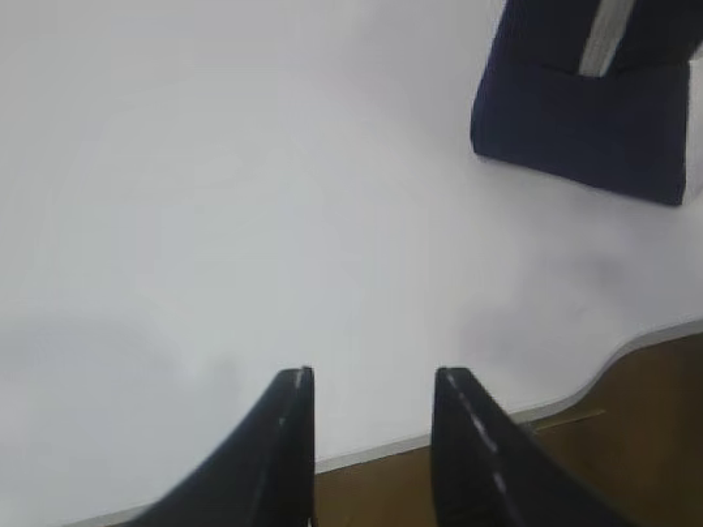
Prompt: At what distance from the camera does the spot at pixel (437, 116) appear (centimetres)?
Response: 47.3 centimetres

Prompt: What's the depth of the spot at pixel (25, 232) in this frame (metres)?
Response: 0.456 metres

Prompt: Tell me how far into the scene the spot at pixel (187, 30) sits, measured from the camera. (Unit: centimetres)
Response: 57.6 centimetres

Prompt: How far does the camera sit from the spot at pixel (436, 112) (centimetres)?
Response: 47.6 centimetres

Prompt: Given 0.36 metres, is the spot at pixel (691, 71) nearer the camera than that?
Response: No

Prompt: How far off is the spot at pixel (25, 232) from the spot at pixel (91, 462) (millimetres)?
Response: 187 millimetres

